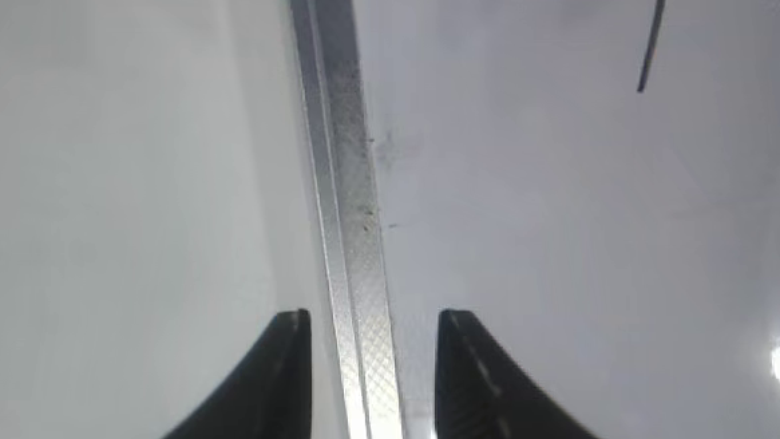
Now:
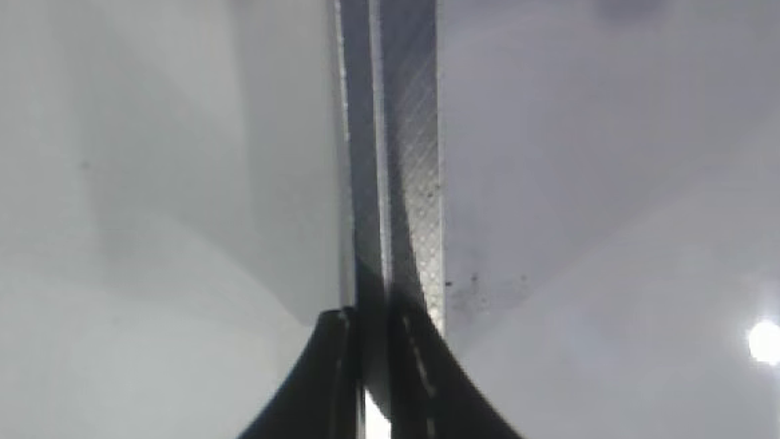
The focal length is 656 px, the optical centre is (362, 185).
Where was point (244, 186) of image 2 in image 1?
[229, 81]
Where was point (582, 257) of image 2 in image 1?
[467, 126]
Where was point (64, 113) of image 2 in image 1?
[110, 31]
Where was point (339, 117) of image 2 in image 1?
[291, 30]
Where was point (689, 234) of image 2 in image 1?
[542, 108]
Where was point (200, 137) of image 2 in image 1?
[198, 46]
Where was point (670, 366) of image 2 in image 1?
[542, 210]
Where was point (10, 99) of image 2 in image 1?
[75, 23]
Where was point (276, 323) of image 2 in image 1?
[256, 184]
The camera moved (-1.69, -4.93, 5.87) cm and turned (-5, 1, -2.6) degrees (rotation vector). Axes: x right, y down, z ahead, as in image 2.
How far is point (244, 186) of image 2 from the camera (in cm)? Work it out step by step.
Same point in image 1: (229, 81)
Lens distortion: small
With the camera's turn undone = (229, 81) rotated by (5, -1, 2.6) degrees = (221, 14)
Parallax in y = 14 − 186 = -172 px
Pixels from centre = 14 − 185 = -171 px
Depth = (focal length × move down − pixels from centre × move ahead) / parallax = (656 × (-4.93) − (-171) × 5.87) / (-172) = (-3234.08 − (-1003.77)) / (-172) = -2230.31 / (-172) = 13.0 cm
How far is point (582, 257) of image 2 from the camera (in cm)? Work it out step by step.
Same point in image 1: (467, 126)
Lens distortion: small
With the camera's turn undone = (467, 126) rotated by (5, -1, 2.6) degrees = (460, 73)
Parallax in y = 73 − 257 = -184 px
Pixels from centre = 73 − 185 = -112 px
Depth = (focal length × move down − pixels from centre × move ahead) / parallax = (656 × (-4.93) − (-112) × 5.87) / (-184) = (-3234.08 − (-657.44)) / (-184) = -2576.64 / (-184) = 14.0 cm
